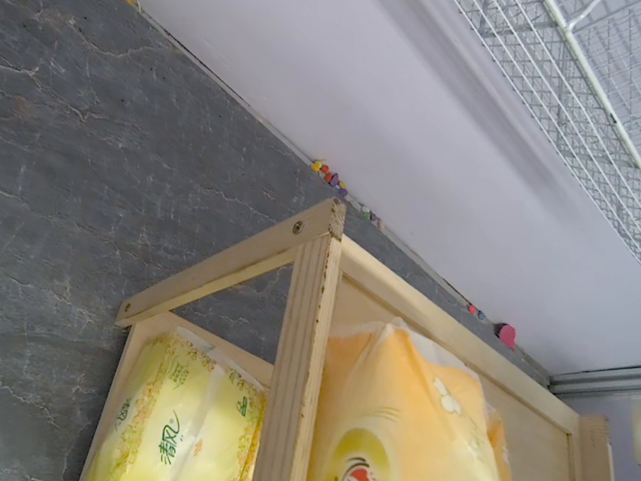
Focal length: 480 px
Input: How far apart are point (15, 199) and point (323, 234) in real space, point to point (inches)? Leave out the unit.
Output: 9.9
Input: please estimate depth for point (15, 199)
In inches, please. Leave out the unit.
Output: 13.0
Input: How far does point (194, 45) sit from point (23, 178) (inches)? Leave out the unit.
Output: 9.3
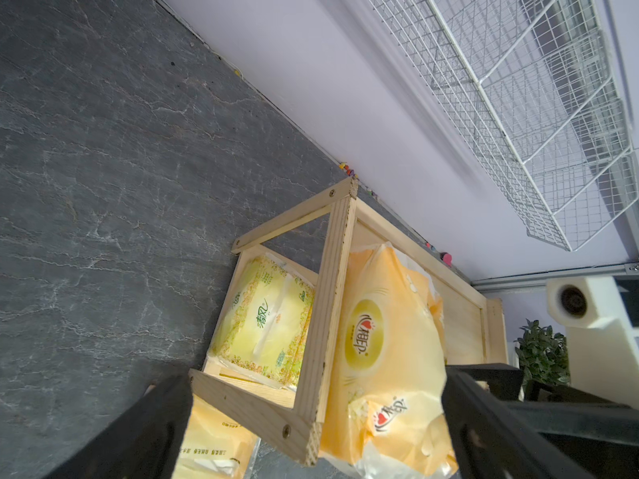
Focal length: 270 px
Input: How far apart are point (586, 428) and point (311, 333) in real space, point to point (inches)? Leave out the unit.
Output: 5.5
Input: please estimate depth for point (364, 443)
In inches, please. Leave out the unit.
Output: 5.8
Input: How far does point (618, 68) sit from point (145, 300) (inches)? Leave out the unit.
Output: 26.1
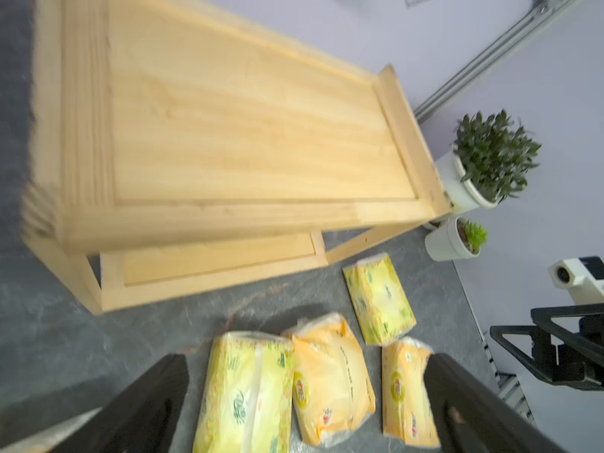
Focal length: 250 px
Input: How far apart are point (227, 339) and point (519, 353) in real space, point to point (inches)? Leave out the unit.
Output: 14.5
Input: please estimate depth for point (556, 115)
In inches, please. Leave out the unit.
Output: 22.3
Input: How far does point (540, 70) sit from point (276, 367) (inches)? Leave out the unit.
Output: 32.2
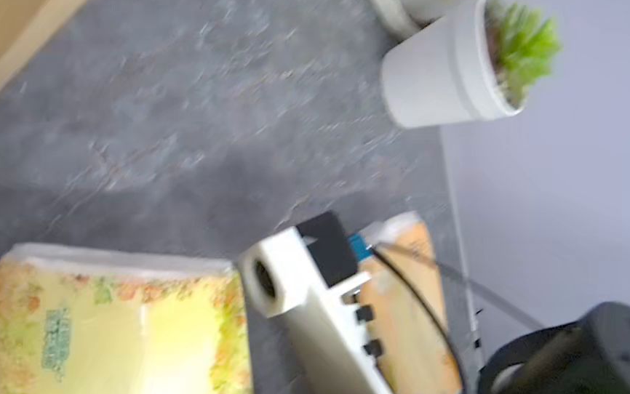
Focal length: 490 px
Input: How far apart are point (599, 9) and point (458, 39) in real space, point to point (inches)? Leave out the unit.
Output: 7.4
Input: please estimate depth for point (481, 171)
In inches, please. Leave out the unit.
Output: 21.9
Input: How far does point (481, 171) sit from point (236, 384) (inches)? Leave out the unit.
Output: 17.1
